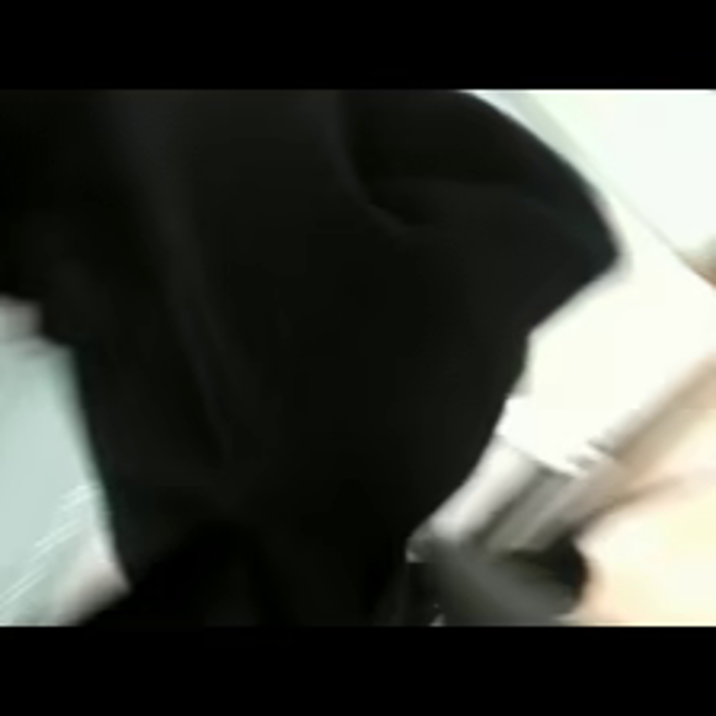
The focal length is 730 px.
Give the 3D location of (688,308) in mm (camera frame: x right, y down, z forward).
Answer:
(227, -54, 441)

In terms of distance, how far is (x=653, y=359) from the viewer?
1.486 ft

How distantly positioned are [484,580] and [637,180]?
0.329 meters

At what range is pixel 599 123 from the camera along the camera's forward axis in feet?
1.276

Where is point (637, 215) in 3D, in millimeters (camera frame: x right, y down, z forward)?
(183, -102, 412)

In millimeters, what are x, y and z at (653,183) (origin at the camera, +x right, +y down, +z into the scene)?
(190, -119, 407)

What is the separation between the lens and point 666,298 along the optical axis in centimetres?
43.6

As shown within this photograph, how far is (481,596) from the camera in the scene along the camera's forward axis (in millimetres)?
144

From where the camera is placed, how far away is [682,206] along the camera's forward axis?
16.33 inches

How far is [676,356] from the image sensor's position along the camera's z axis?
0.454 meters

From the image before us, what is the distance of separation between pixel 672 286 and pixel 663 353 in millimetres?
43

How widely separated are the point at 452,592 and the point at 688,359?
14.67 inches

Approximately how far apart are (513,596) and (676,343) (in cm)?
36.4

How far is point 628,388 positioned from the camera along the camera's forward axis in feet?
1.506

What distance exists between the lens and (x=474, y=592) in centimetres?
14.6

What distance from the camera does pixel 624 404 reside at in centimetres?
46.4
